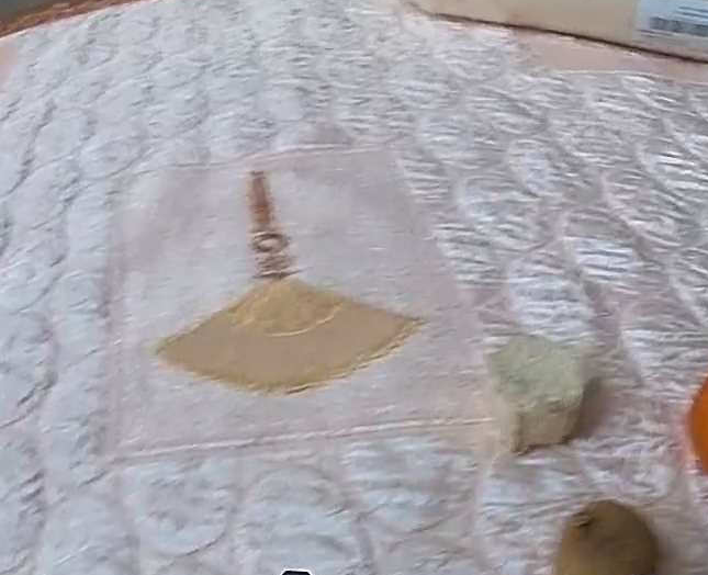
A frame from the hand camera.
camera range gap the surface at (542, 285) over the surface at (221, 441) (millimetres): 32
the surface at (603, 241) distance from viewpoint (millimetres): 215
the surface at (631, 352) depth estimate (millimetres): 183
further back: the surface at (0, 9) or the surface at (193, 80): surface at (0, 9)
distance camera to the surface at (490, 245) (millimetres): 216
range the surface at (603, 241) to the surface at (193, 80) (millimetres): 208
